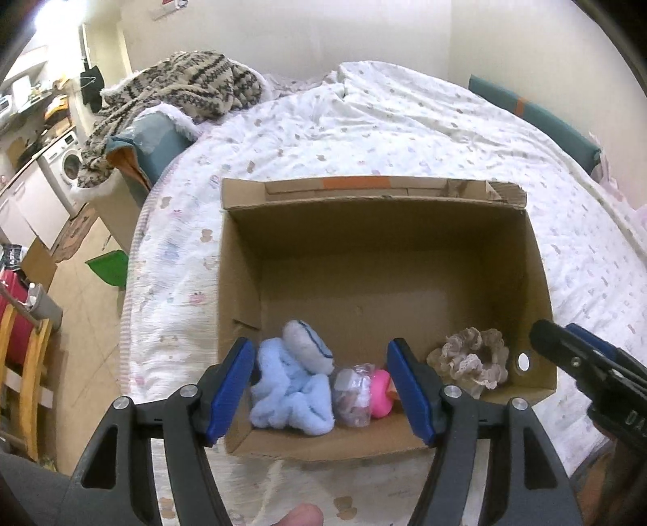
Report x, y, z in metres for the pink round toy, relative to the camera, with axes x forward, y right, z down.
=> (0.193, 0.053, 0.111)
